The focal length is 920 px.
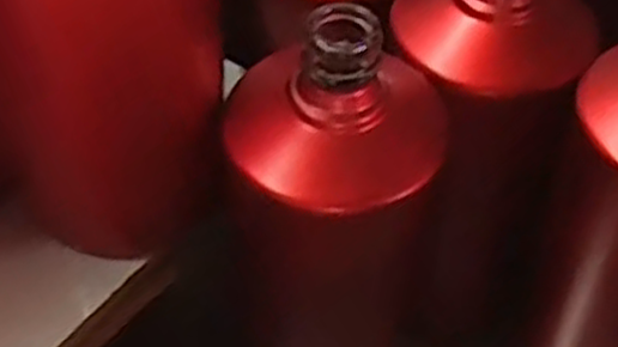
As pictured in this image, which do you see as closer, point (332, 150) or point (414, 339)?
point (332, 150)

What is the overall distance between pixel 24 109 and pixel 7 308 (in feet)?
0.305

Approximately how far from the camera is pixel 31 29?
27.6cm

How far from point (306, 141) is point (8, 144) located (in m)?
0.103

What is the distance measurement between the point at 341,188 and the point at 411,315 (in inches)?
5.84

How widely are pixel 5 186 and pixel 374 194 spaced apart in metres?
0.133

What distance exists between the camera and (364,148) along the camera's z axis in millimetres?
315

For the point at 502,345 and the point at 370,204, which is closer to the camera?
the point at 370,204

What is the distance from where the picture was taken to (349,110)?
1.017 ft

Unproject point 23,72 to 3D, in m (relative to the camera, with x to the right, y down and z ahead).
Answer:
(-0.089, -0.032, 0.290)

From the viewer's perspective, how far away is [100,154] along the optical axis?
1.047 feet

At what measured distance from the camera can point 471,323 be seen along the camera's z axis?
0.452 m

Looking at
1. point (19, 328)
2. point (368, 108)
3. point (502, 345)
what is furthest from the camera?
point (502, 345)

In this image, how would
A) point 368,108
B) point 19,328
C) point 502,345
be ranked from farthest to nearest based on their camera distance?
1. point 502,345
2. point 19,328
3. point 368,108

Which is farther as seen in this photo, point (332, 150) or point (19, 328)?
point (19, 328)

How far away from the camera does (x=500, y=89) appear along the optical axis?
1.162 ft

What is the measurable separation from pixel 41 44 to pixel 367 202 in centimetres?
11.8

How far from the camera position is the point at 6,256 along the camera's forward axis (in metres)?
0.354

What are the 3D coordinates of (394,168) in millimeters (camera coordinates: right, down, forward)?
(30, -2, 319)

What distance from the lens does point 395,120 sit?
32.1cm

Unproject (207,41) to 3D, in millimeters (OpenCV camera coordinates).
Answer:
(-35, -46, 320)

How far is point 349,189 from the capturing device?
314 mm

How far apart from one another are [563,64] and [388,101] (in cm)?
7.1
